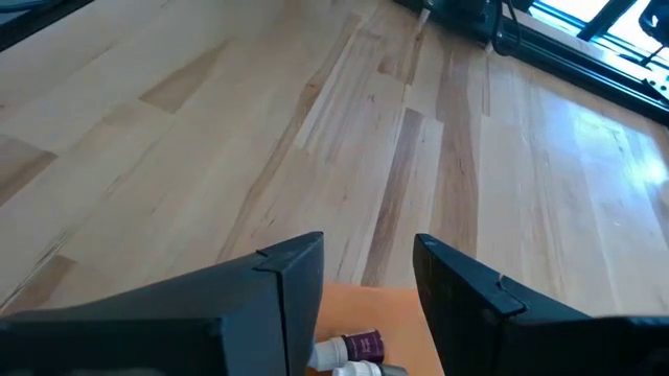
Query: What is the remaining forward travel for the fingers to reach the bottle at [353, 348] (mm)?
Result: About 52 millimetres.
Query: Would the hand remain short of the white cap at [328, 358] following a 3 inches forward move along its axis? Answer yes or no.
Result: No.
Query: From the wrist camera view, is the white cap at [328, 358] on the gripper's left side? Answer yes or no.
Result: Yes.
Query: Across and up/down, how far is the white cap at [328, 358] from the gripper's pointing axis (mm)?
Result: Left 17 millimetres / down 99 millimetres.
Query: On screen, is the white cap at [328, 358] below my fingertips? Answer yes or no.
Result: Yes.
